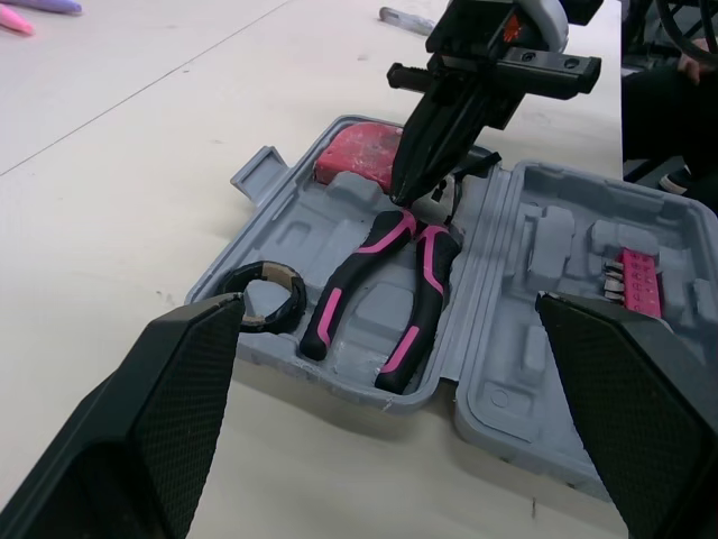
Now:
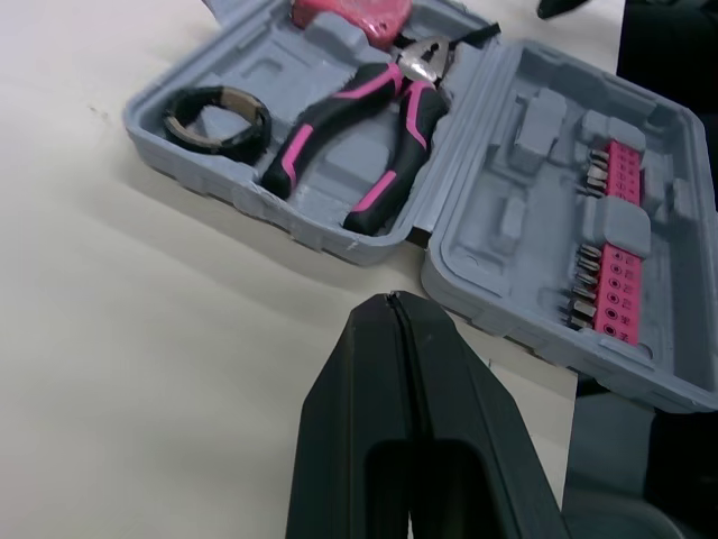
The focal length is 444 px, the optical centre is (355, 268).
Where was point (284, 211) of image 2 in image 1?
[324, 380]
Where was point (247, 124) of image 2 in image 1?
[285, 293]
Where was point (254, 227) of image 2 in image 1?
[299, 389]
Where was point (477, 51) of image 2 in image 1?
[482, 180]
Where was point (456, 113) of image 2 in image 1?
[468, 251]
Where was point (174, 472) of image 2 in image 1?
out of view
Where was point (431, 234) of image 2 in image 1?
[457, 383]
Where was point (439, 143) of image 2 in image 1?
[456, 284]
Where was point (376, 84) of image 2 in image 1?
[393, 236]
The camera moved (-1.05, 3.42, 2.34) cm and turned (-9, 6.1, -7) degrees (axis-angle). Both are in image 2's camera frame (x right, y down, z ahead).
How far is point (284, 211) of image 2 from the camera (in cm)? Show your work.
Match in image 1: (324, 380)
Lens distortion: small
With the camera's turn undone = (324, 380) rotated by (9, -6.1, 7) degrees = (268, 302)
Disparity in y = 302 - 211 = 91 px
Pixels from centre = 302 - 268 = 34 px
Depth = (focal length × move down - pixels from centre × move ahead) / disparity = (444 × 3.42 - 34 × 2.34) / 91 = (1518.48 - 79.56) / 91 = 1438.92 / 91 = 15.8 cm
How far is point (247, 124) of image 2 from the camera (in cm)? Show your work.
Match in image 1: (285, 293)
Lens distortion: small
With the camera's turn undone = (285, 293) rotated by (9, -6.1, 7) degrees = (237, 211)
Disparity in y = 211 - 124 = 87 px
Pixels from centre = 211 - 268 = -57 px
Depth = (focal length × move down - pixels from centre × move ahead) / disparity = (444 × 3.42 - (-57) × 2.34) / 87 = (1518.48 - (-133.38)) / 87 = 1651.86 / 87 = 19.0 cm
